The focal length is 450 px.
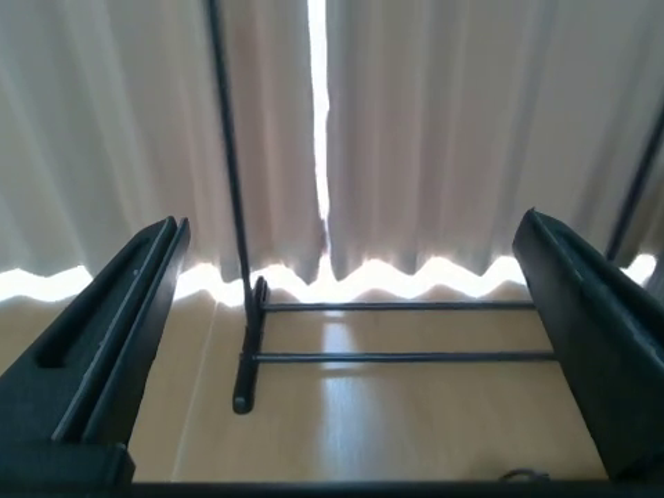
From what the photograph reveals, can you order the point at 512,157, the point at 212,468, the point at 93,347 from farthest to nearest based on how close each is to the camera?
the point at 512,157
the point at 212,468
the point at 93,347

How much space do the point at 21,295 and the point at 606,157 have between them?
4.954 feet

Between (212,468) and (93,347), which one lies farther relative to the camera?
(212,468)

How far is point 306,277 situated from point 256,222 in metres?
0.19

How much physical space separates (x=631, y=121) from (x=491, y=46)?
366mm

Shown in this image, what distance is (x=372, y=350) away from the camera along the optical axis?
1.03 m

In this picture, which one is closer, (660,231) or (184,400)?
(184,400)

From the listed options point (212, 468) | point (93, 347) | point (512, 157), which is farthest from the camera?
point (512, 157)

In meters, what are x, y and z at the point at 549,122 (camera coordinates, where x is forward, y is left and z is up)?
(1.005, -0.475, 0.277)

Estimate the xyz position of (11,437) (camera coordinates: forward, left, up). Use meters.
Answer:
(0.106, 0.077, -0.045)

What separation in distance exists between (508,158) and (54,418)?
1045mm

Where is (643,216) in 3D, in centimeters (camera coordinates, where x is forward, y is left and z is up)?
(111.6, -75.2, 7.9)

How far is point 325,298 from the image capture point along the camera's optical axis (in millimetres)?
1177

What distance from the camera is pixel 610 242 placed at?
0.92 m

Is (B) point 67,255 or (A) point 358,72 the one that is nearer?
(A) point 358,72

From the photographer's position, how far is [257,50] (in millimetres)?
924

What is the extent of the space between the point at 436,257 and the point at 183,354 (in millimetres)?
677

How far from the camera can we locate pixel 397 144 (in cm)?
101.7

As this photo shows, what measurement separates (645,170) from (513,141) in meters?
0.26

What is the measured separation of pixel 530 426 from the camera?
87.6cm

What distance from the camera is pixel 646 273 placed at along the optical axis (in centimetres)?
120.0

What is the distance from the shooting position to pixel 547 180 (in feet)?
3.54

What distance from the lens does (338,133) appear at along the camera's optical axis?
3.245 ft
